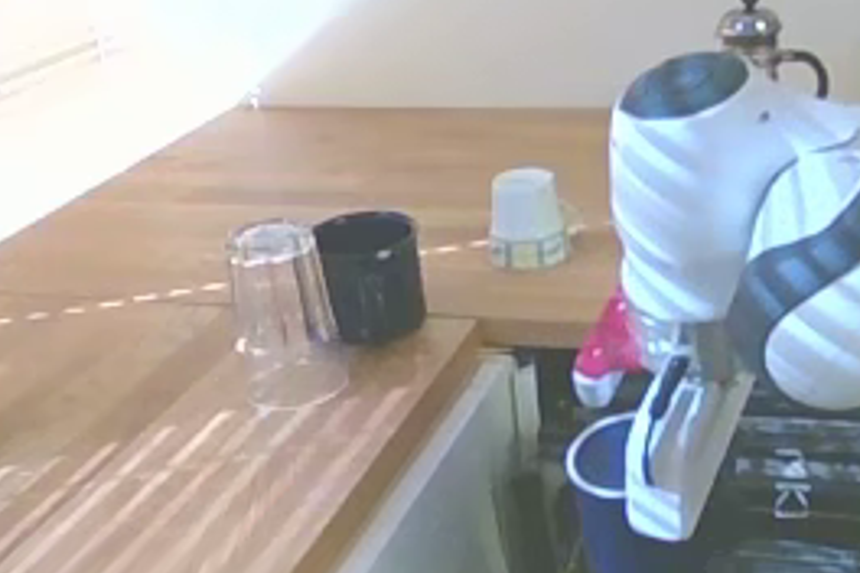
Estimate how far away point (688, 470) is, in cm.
74.8
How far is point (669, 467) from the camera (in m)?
0.716
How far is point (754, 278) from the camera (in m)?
0.620
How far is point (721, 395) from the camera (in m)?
0.793
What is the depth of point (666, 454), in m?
0.716
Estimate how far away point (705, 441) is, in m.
0.772
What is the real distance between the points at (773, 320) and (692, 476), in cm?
18.2
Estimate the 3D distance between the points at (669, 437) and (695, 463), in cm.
4.8
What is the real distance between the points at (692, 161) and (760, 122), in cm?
4.2
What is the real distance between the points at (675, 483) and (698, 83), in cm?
22.5
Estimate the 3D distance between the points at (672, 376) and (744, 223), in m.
0.103
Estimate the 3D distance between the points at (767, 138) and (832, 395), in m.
0.139
